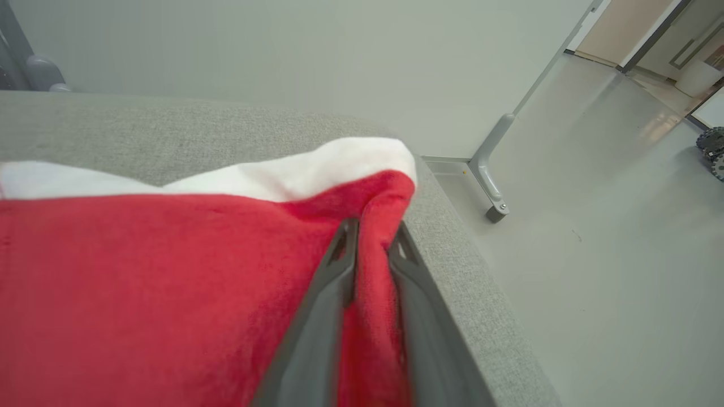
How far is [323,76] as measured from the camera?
1.598 ft

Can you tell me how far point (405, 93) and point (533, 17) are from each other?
10.17 inches

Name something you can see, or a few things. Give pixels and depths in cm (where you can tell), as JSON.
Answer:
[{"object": "white band", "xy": [283, 174]}, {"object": "garment", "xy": [141, 282]}, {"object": "cushion", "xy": [170, 124], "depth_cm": 18.5}, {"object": "pale floor", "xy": [593, 255]}, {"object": "metal leg", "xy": [481, 163]}]

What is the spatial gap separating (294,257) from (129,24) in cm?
46.2

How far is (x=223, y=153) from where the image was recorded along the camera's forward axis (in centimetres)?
18.3

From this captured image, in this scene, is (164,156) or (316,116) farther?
(316,116)

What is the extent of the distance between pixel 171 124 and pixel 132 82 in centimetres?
35.2

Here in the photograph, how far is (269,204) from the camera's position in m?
0.135

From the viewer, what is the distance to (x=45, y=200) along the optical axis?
4.47 inches

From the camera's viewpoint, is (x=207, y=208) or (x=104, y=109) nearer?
(x=207, y=208)

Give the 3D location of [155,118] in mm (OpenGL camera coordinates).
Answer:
(-138, 55, -185)

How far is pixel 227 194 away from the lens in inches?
5.36

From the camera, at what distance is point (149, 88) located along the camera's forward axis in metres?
0.433

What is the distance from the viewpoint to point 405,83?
53.4 cm

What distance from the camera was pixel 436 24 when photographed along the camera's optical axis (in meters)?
0.462

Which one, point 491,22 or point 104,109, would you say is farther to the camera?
point 491,22

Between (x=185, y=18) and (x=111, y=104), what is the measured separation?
11.12 inches

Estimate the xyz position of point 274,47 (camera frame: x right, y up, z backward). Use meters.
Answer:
(-0.135, 0.241, -0.435)
